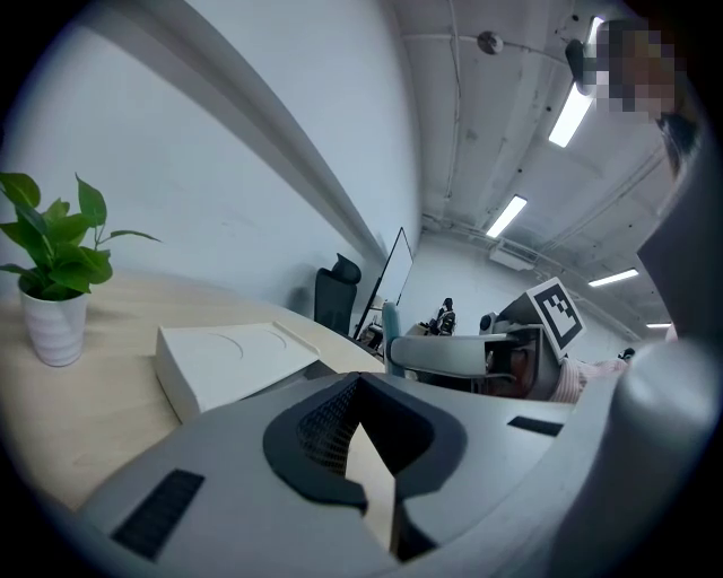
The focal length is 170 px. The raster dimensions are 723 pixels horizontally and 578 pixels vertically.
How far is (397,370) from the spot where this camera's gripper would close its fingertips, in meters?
0.041

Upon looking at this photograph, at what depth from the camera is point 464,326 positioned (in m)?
3.504

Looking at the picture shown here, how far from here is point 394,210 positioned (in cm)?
184.9

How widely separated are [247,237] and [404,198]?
1961 millimetres

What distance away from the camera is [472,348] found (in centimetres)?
11.1

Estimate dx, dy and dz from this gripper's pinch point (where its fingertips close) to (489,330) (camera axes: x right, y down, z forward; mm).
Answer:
(136, -4, 47)

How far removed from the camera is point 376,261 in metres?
2.317

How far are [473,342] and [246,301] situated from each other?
75.1 cm

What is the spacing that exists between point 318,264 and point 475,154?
2625mm

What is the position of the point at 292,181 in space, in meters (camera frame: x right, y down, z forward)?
(-0.344, -0.541, 0.776)

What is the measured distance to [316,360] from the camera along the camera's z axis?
327 millimetres

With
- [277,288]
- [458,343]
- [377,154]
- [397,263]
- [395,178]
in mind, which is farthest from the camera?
[397,263]

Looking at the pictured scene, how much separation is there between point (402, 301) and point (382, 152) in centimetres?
334.5

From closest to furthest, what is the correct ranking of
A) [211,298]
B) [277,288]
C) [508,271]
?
[211,298] → [277,288] → [508,271]

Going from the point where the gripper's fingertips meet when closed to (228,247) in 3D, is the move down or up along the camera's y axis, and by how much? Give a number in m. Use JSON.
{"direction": "up", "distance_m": 0.215}

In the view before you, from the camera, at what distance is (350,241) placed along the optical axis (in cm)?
155.8

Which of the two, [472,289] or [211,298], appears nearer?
[211,298]

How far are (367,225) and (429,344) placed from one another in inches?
54.00

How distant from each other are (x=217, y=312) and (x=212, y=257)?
1.006ft

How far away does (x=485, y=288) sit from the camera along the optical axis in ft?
11.339

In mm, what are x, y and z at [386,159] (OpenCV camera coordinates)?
(244, -1066, 1250)

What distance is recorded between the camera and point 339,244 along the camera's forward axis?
1.415m

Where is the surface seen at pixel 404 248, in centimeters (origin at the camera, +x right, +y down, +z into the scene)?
(56.7, -43.8, 200.7)

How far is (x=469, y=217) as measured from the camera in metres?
3.105

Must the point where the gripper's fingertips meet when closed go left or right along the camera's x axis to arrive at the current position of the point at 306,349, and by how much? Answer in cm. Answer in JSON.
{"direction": "left", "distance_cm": 11.4}

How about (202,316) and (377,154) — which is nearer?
(202,316)
